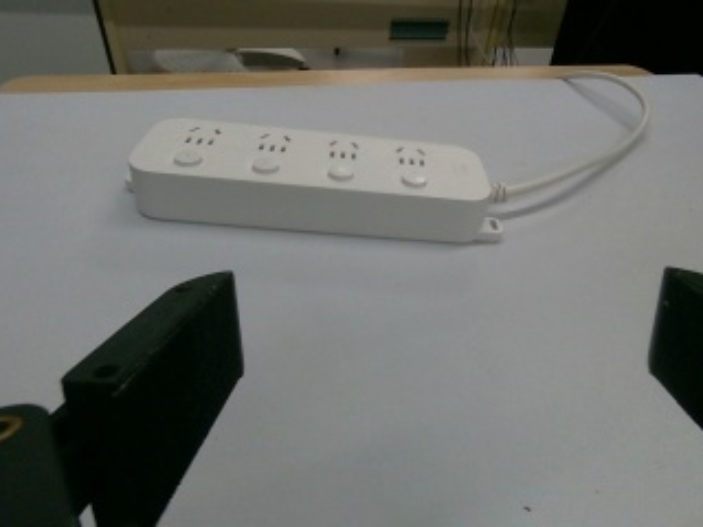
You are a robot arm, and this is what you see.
Question: how far away is the spot at (137,240) from the camera in this shot
I need it in cm. Answer in JSON.
Answer: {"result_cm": 26.5}

Question: The spot at (633,260) is it farther from camera than the spot at (653,424)? Answer in JSON.
Answer: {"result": true}

Question: The spot at (326,361) or the spot at (51,253), farther from camera? Answer in JSON.
Answer: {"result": "spot at (51,253)"}

Question: In terms of distance from the camera, does the spot at (581,479) exceed the spot at (400,40)? Answer in JSON.
Answer: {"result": false}

Question: Measure how far the spot at (400,40) and the spot at (51,253) are from each other. I need it in cm. Answer in JSON.
Answer: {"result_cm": 154.6}

